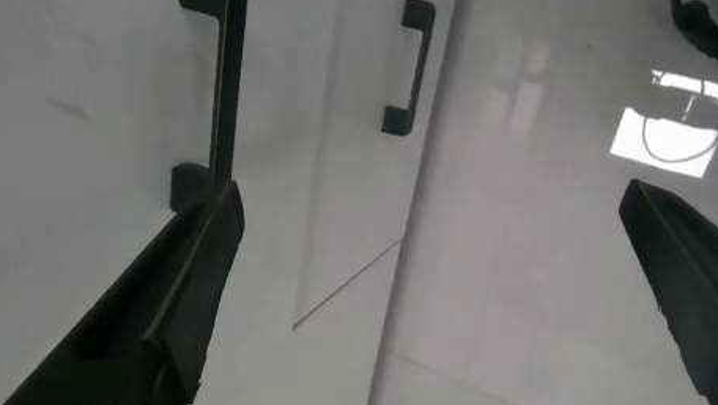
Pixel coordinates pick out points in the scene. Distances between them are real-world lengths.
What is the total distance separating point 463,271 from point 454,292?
34mm

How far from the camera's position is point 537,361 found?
0.647 metres

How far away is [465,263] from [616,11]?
13.22 inches

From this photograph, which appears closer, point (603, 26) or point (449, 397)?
point (603, 26)

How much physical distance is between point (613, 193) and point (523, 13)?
0.221 meters

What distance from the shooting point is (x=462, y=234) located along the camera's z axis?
0.654 m

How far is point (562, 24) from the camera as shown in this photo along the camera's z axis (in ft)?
1.771

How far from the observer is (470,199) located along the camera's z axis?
0.637m

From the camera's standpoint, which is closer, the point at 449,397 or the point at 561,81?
the point at 561,81

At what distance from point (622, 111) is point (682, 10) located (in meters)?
0.107

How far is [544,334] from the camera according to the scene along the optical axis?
0.633 meters

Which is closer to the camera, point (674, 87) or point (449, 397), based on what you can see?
point (674, 87)

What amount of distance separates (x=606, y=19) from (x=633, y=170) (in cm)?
16.1

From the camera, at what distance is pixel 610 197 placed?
555mm

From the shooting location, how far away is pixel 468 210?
64.2 centimetres

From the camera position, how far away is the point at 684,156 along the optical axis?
0.509 meters

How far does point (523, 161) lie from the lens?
593 mm

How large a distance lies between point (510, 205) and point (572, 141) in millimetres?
104

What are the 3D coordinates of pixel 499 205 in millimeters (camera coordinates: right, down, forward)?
(175, 4, 619)

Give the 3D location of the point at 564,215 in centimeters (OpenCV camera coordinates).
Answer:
(24.2, 1.5, 58.4)

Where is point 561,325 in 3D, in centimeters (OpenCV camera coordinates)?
(25.5, 15.4, 61.9)
